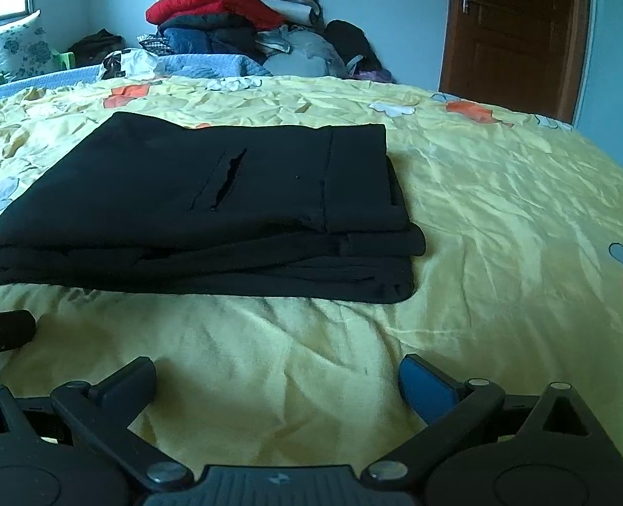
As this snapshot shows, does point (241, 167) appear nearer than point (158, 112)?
Yes

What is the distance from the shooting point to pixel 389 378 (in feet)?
0.471

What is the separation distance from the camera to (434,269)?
0.662 feet

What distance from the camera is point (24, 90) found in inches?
24.31

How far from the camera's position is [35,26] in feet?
5.055

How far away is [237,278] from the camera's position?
0.588 ft

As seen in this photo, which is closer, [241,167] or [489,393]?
[489,393]

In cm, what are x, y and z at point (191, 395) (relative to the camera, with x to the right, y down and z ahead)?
(-4.6, 5.5, 13.2)

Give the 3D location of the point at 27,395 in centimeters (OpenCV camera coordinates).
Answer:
(-12.1, 6.0, 11.9)

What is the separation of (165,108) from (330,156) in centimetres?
34.1

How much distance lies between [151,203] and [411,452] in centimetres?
19.4

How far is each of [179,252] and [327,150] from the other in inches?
5.18

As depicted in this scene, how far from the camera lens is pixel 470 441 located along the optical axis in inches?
2.69

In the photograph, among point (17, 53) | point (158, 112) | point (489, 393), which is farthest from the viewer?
point (17, 53)

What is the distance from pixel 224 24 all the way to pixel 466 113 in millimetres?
1511

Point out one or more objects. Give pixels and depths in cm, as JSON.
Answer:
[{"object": "pocket slit", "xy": [228, 181], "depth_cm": 22.8}]

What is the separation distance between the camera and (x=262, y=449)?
116 mm

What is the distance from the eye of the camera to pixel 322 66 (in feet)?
5.903
